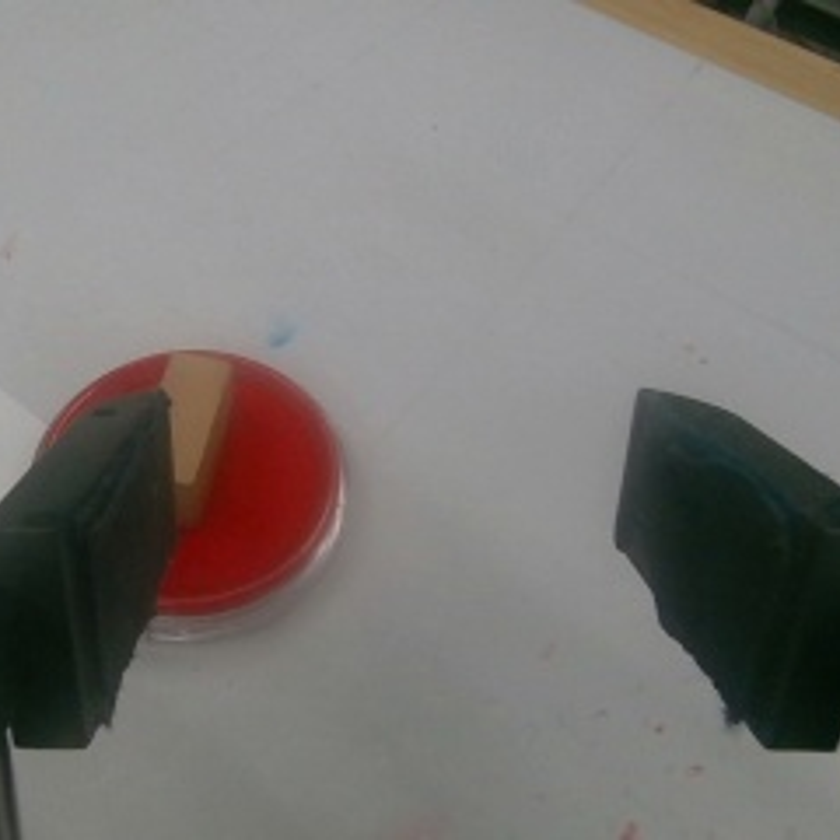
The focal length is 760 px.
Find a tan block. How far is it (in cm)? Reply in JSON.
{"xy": [201, 428], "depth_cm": 18.0}
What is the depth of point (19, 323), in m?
0.232
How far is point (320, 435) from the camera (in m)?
0.202
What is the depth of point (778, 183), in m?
0.312
